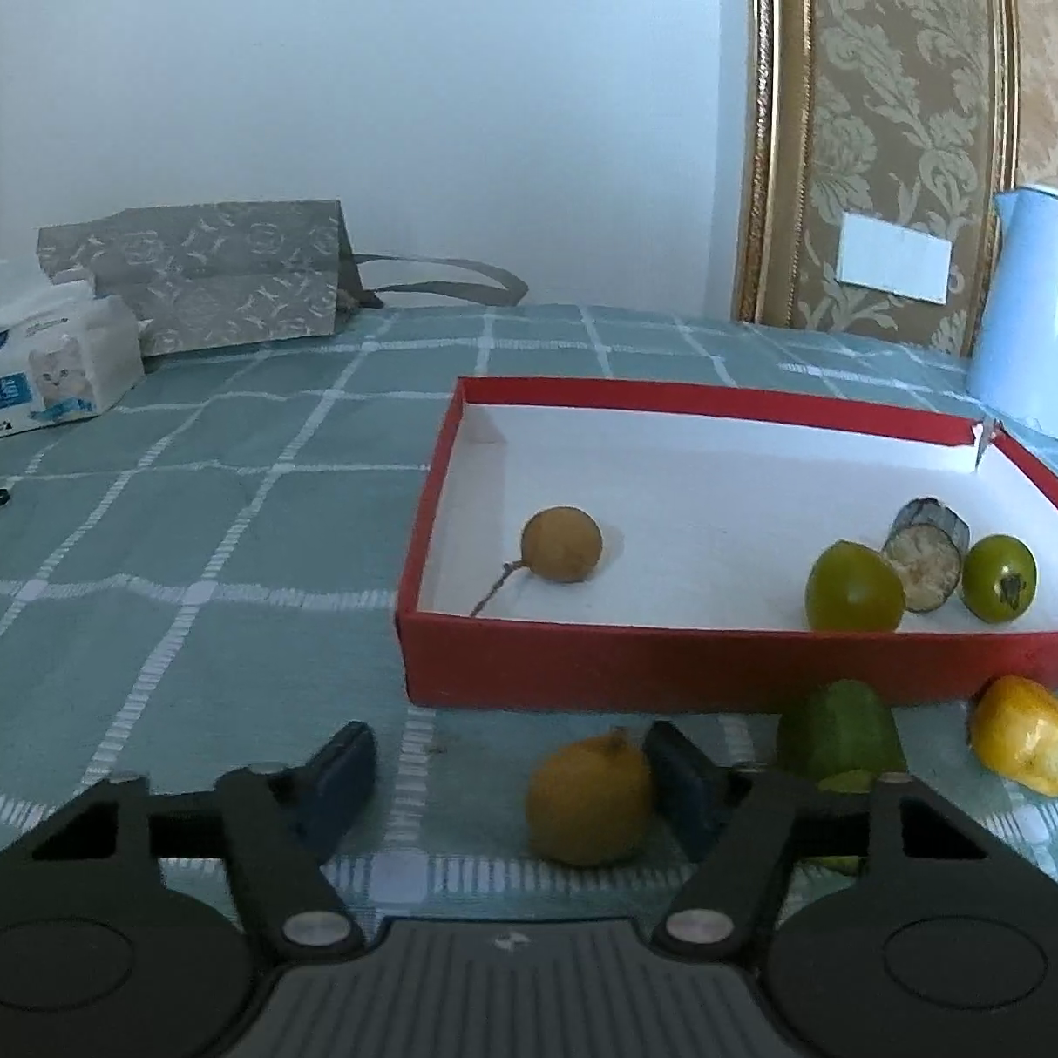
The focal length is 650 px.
To reach the red box located at (778, 663), the brown round fruit located at (562, 545) would have to move horizontally in the image, toward the right.
Carrying the red box located at (778, 663) to the orange fruit located at (588, 811) means a horizontal move to the left in the frame.
Pushing the brown round fruit located at (562, 545) to the orange fruit located at (588, 811) moves it, in depth from the camera, closer
Toward the orange fruit located at (588, 811), the brown round fruit located at (562, 545) must move in the image in this vertical direction: down.
